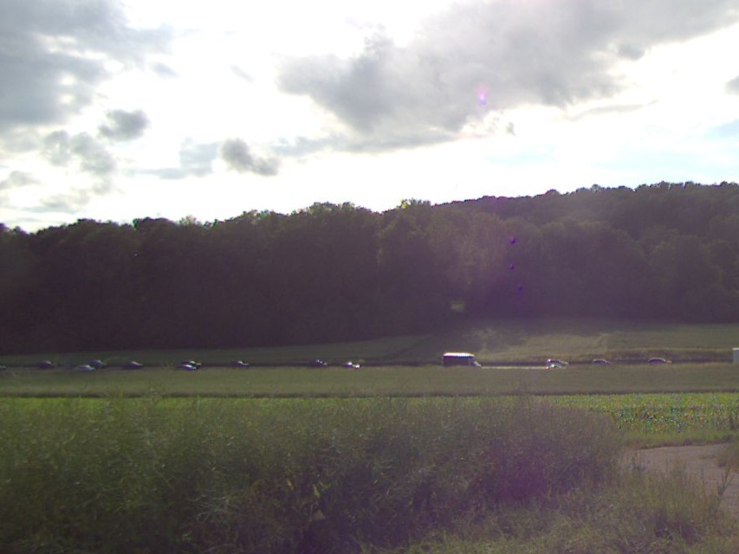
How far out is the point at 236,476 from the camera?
19.7ft

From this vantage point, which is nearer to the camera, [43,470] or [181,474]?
[43,470]

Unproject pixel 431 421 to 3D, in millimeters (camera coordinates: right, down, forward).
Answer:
(552, 1215, 7398)

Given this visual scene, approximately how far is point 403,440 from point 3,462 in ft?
9.36

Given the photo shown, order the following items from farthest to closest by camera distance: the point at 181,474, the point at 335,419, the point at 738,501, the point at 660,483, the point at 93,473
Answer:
1. the point at 738,501
2. the point at 660,483
3. the point at 335,419
4. the point at 181,474
5. the point at 93,473

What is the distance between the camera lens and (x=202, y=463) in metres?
5.88

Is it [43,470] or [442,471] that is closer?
[43,470]

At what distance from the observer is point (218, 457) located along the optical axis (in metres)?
5.82

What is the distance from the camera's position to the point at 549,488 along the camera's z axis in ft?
24.3

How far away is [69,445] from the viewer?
512 centimetres

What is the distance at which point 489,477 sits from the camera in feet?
24.5

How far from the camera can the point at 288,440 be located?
595cm

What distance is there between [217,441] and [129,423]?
1002 mm

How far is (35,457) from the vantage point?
497 cm

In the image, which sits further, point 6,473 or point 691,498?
point 691,498

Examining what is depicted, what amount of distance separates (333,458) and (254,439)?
53cm

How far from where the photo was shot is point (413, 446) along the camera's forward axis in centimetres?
684

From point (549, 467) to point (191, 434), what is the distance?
3724mm

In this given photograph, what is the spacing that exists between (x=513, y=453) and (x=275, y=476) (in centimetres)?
270

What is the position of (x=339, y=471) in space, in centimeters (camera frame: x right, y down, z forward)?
(-20, 133, 612)

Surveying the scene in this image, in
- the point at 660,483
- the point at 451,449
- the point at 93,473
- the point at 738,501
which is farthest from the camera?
the point at 738,501

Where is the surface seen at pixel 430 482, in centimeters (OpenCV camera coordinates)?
(50, 160, 686)

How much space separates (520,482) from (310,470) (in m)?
2.97
